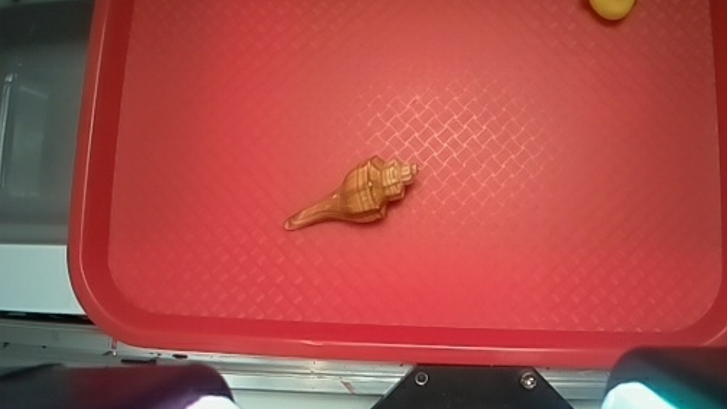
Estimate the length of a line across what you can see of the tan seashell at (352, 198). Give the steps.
True size ≈ 2.7 cm
Endpoints: (341, 185), (370, 221)
Size in pixels = sqrt((370 - 341)^2 + (221 - 185)^2) = 46 px
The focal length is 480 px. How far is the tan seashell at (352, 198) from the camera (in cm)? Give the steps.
Distance = focal length * true size / size in pixels = 480 * 2.7 / 46 = 28.2 cm
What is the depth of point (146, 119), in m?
0.307
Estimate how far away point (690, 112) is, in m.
0.300
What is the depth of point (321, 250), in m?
0.296
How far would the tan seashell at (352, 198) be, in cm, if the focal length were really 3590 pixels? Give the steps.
Distance = focal length * true size / size in pixels = 3590 * 2.7 / 46 = 210.7 cm
